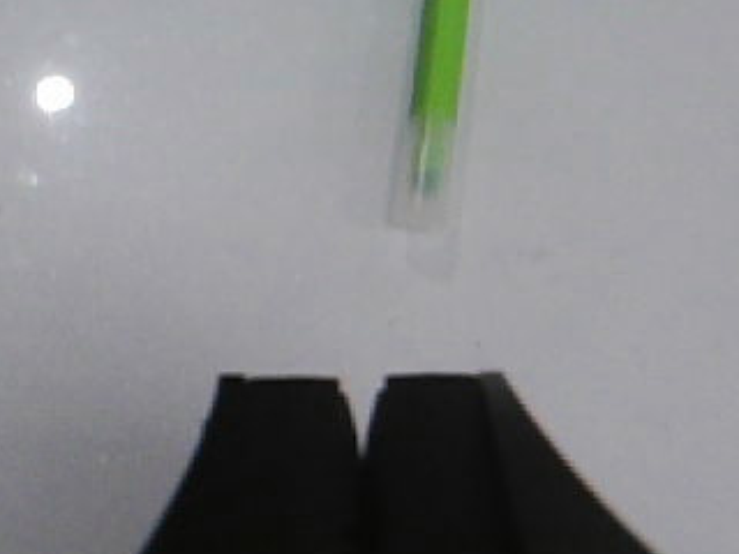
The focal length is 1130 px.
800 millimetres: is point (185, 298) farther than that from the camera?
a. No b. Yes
a
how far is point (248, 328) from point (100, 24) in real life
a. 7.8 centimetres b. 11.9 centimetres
b
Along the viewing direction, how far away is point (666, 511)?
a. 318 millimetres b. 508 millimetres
a
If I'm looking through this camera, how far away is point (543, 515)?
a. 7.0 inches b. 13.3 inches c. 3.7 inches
c
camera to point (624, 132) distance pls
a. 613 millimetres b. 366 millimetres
b
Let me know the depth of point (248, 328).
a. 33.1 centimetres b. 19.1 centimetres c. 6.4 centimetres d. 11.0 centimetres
a
